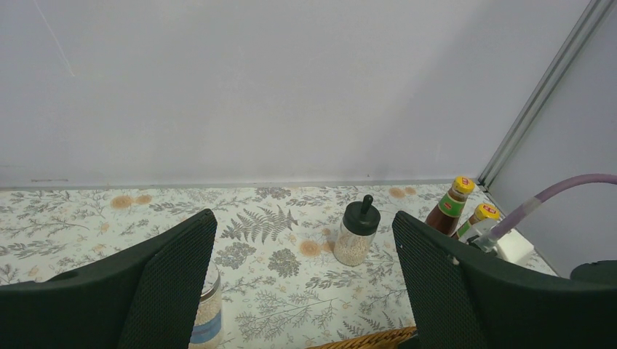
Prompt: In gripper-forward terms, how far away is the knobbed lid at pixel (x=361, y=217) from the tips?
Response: It's 20.7 centimeters.

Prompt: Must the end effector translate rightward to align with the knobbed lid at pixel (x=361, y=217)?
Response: Yes

